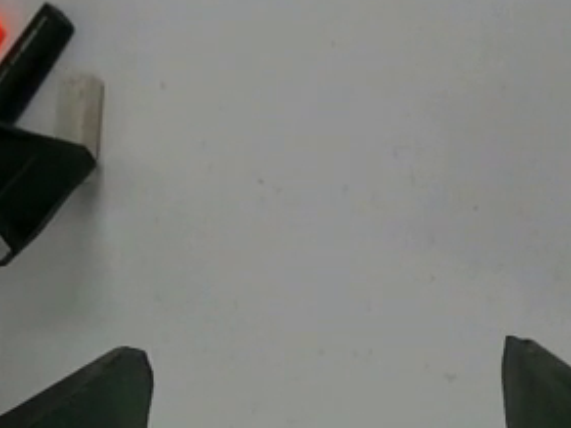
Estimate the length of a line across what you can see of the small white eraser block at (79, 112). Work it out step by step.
Real size ≈ 3.6 cm
Endpoints: (77, 143), (82, 75)
Size in the image = sqrt((82 - 77)^2 + (143 - 75)^2) = 68 px
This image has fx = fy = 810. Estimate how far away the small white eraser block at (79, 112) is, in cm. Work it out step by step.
Depth = focal length * real size / size in the image = 810 * 3.6 / 68 = 42.9 cm
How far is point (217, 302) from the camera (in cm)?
36.1
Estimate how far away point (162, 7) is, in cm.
39.6
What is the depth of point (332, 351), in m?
0.329
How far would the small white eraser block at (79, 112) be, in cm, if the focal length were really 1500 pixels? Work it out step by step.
Depth = focal length * real size / size in the image = 1500 * 3.6 / 68 = 79.4 cm
